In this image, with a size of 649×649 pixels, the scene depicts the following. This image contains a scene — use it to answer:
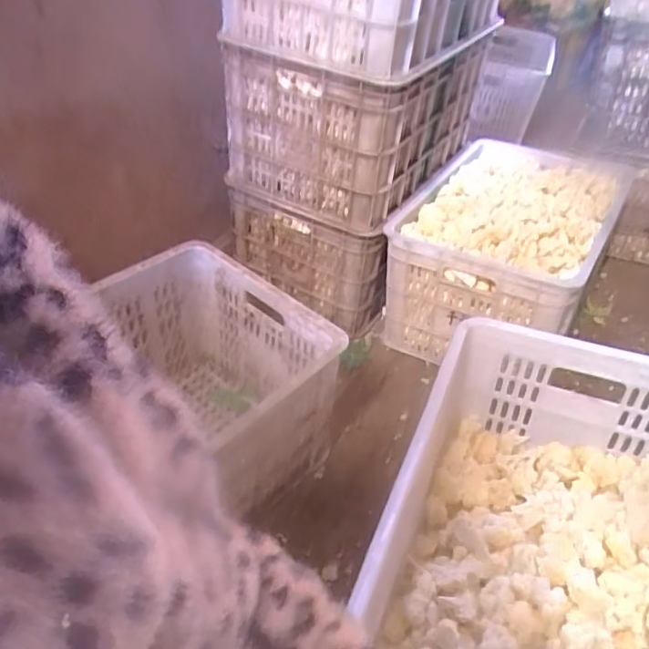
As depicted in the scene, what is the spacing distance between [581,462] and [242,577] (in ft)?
2.205

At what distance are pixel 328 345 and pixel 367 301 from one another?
0.390 m

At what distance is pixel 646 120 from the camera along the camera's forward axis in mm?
1254

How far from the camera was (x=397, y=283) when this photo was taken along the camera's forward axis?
44.80 inches

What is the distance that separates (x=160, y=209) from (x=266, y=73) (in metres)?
0.509

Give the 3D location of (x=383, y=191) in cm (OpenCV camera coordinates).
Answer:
(10.6, -23.9, 102.6)

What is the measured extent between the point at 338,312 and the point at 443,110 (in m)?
0.456

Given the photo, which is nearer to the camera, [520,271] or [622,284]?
[520,271]

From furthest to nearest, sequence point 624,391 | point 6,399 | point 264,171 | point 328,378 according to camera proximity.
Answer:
point 264,171 > point 328,378 > point 624,391 > point 6,399

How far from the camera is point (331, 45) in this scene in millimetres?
931

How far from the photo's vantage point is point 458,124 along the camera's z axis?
117.8 centimetres

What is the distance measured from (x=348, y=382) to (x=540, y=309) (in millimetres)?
415

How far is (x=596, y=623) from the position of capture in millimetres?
574

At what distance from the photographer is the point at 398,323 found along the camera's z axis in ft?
3.889

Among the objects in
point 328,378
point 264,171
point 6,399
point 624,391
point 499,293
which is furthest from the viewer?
point 264,171

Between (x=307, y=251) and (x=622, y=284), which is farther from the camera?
(x=622, y=284)

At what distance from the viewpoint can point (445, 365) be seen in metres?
0.696

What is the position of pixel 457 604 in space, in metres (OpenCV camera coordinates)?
(0.144, 0.304, 0.617)

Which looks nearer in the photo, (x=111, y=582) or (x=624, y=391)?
(x=111, y=582)

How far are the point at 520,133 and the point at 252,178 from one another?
1.100 metres

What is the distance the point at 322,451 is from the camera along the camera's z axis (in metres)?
0.993

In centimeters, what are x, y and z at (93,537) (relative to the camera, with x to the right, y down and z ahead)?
(-5.5, 5.0, 13.4)

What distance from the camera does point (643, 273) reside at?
4.604ft
